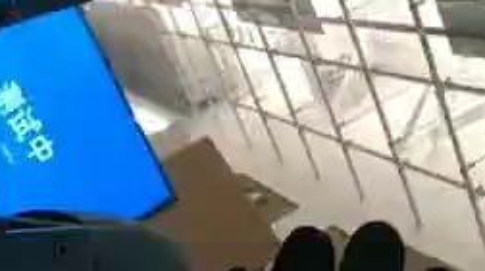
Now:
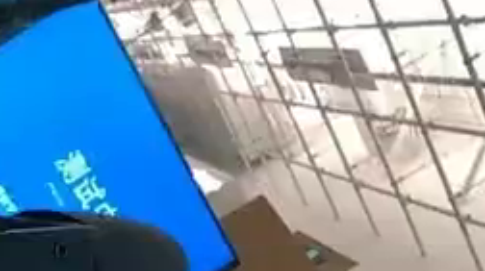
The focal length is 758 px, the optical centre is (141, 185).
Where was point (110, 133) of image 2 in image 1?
[47, 64]
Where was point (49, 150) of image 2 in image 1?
out of view
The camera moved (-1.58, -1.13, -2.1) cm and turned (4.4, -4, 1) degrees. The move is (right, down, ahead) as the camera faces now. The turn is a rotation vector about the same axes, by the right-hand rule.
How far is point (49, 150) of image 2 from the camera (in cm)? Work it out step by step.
In image 1: out of view, so can't triangulate
Depth: about 119.0 cm
